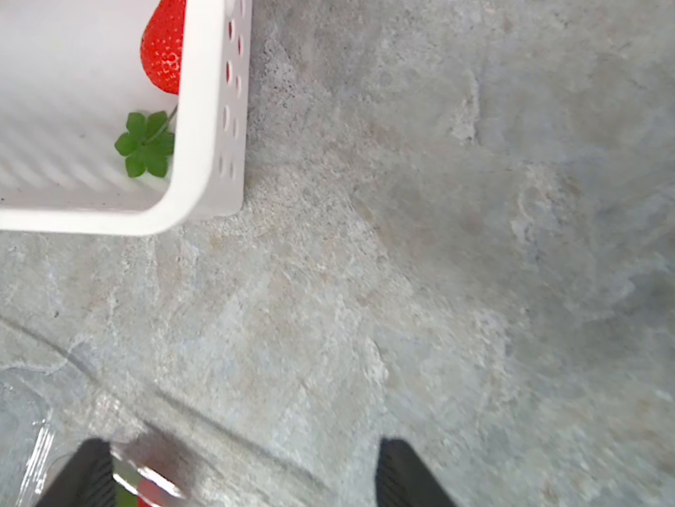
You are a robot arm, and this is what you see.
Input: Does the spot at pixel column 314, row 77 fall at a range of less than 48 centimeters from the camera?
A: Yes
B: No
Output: A
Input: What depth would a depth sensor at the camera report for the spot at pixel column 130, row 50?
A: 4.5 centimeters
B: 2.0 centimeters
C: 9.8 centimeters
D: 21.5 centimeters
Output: D
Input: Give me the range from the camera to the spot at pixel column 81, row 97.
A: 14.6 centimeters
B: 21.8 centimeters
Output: B
